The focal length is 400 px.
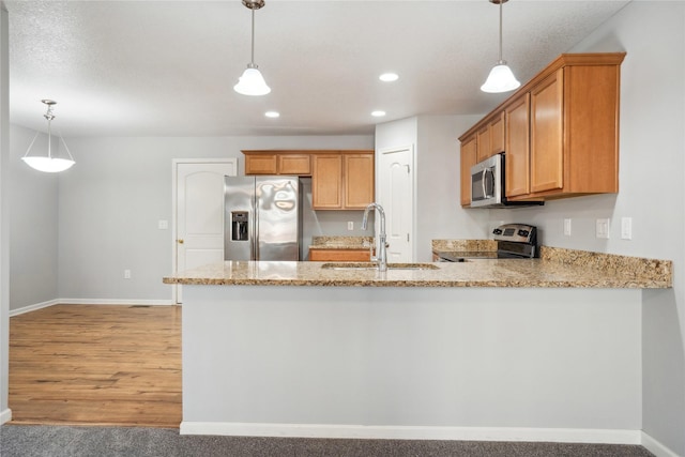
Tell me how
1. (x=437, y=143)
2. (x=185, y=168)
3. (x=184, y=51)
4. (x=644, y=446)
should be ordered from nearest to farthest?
(x=644, y=446)
(x=184, y=51)
(x=437, y=143)
(x=185, y=168)

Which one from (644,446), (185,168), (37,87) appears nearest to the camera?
(644,446)

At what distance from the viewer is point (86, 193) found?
223 inches

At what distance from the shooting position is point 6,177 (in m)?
2.36

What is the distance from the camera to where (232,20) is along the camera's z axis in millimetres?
2434

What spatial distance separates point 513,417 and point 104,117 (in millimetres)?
4925

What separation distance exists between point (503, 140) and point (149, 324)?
412cm

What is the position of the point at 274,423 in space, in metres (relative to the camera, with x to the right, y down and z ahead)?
(-0.36, 1.03, 2.13)

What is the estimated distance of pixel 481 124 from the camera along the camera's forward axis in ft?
11.8

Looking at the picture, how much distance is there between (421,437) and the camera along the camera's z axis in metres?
2.10

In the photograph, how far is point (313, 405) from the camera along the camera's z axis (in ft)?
6.98

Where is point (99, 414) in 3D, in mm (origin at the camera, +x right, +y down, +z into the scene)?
(-1466, 1121, 2420)

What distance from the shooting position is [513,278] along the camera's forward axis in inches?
79.5

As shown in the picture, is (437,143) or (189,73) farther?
(437,143)

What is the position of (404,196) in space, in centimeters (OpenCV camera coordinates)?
(71, -37, 462)

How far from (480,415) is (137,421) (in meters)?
1.93

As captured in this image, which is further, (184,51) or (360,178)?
(360,178)

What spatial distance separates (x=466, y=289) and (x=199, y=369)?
1.47m

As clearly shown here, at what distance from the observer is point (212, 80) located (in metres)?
3.43

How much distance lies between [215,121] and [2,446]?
361 centimetres

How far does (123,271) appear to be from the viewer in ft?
18.6

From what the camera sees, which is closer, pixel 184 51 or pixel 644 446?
pixel 644 446

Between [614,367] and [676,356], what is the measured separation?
0.27 metres
